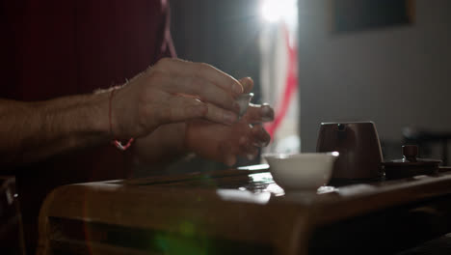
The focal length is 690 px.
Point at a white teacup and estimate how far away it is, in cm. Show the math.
Pixel: (302, 169)
Endpoints: (270, 170), (332, 168)
Size in pixels = √((332 − 270)² + (170 − 168)²) = 62 px
Real size ≈ 8.0 cm
Distance from the camera = focal length × real size / size in pixels = 690 × 8.0 / 62 = 89.0 cm
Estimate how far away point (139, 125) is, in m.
1.12
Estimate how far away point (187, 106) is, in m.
1.06
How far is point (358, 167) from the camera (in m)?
1.03
